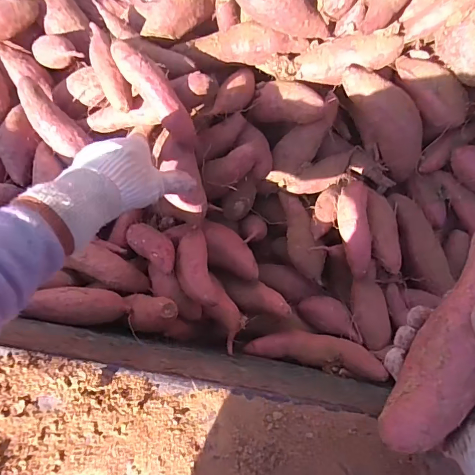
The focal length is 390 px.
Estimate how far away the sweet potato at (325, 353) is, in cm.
50.7
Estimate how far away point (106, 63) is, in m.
0.487
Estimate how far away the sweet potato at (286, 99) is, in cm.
53.7
